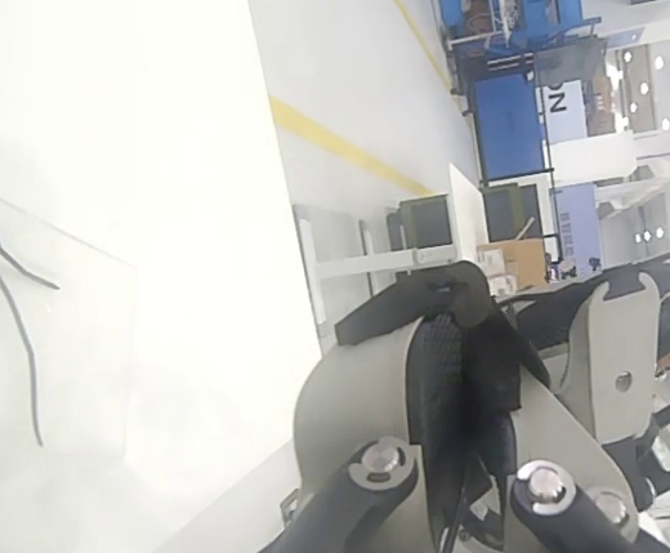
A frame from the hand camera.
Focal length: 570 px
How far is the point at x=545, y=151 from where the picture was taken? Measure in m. 5.91 m
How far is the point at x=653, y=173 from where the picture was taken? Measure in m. 6.14 m
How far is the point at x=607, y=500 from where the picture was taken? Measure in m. 0.08 m
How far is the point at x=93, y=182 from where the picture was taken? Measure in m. 0.37 m
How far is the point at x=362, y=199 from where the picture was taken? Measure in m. 3.01 m
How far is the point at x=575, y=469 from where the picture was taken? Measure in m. 0.09 m
